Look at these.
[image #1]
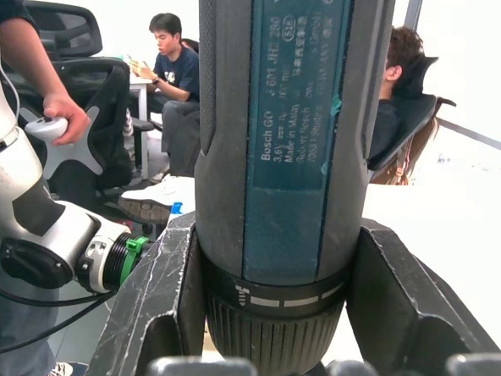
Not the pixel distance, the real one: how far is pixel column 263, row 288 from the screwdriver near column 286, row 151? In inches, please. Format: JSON {"value_in": 1.2}
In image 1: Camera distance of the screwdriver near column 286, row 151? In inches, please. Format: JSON {"value_in": 2.3}
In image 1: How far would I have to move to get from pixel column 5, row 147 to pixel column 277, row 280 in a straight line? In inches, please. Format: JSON {"value_in": 11.5}
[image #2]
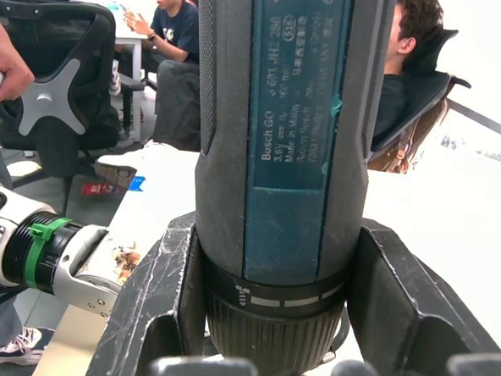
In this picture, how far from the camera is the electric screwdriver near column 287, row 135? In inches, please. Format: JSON {"value_in": 2.3}
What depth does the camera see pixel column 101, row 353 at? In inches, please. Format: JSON {"value_in": 2.2}
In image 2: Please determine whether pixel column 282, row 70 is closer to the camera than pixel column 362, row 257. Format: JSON {"value": true}
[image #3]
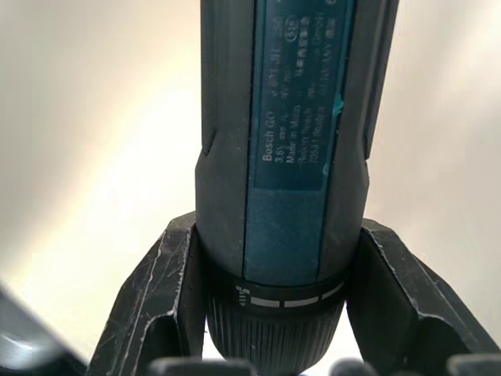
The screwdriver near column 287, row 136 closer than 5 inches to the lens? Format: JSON {"value": true}
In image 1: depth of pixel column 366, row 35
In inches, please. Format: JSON {"value_in": 2.2}
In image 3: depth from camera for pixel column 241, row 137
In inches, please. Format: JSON {"value_in": 2.3}
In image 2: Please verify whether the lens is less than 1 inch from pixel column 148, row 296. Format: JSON {"value": false}
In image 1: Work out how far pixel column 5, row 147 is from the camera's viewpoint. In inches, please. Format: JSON {"value_in": 10.6}
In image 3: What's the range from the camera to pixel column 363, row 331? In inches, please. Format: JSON {"value_in": 3.0}
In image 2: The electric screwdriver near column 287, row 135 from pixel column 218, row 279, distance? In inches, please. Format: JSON {"value_in": 1.4}
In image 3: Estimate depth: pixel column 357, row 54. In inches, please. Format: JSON {"value_in": 2.2}
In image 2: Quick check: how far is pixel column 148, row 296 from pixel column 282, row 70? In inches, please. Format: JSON {"value_in": 1.8}
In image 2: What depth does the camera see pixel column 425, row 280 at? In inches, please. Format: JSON {"value_in": 2.5}
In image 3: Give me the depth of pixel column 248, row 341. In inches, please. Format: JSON {"value_in": 3.1}
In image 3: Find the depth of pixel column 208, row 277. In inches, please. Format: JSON {"value_in": 3.0}
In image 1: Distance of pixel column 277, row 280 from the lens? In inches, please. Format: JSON {"value_in": 2.7}
